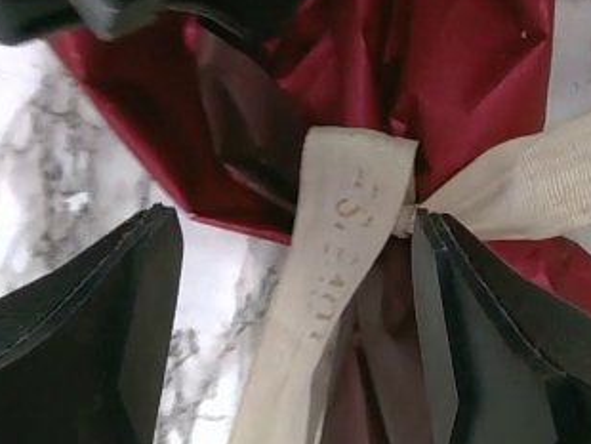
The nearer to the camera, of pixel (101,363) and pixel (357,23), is pixel (101,363).
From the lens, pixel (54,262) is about 257 mm away.
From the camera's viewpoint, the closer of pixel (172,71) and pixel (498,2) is pixel (498,2).
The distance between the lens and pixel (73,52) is 193 mm.
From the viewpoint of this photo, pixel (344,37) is 191 mm away.
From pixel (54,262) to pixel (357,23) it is 136 mm.
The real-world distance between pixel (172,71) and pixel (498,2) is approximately 94 mm.
